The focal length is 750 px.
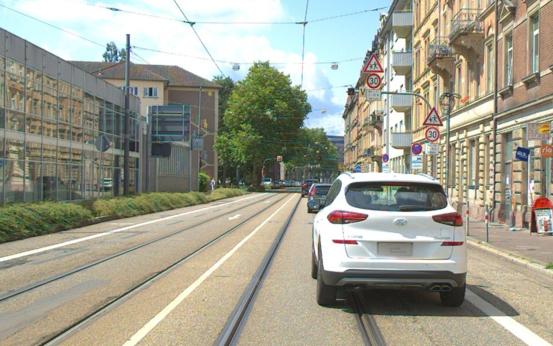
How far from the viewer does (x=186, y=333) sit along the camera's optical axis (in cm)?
766

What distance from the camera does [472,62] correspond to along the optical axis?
33.2 meters

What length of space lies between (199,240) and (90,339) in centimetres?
1235

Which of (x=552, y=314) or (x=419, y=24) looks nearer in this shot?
(x=552, y=314)

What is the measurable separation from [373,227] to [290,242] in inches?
445

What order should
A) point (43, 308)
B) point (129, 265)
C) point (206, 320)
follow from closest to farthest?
point (206, 320), point (43, 308), point (129, 265)

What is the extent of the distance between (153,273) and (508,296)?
5783mm

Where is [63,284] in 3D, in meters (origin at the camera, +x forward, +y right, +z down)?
(11.28, -3.13, 1.56)

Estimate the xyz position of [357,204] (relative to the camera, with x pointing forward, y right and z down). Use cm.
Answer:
(840, 92, 34)

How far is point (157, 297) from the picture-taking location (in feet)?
32.7

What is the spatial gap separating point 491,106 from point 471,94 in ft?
12.8

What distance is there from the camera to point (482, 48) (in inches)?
1232

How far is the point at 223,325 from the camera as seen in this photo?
808cm

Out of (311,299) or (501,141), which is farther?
(501,141)

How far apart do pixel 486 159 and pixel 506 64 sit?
4.50 metres

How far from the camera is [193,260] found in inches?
581

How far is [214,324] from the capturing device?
8.11 meters

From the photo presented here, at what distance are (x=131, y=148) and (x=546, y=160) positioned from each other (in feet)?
128

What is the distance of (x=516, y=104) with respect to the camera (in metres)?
26.1

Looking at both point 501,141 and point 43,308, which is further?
point 501,141

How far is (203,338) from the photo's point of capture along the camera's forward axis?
7.38 meters

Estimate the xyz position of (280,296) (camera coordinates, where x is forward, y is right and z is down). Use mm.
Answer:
(10300, 58, 1622)

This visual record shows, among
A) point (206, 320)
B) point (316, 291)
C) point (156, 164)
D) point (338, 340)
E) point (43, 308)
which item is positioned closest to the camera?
point (338, 340)
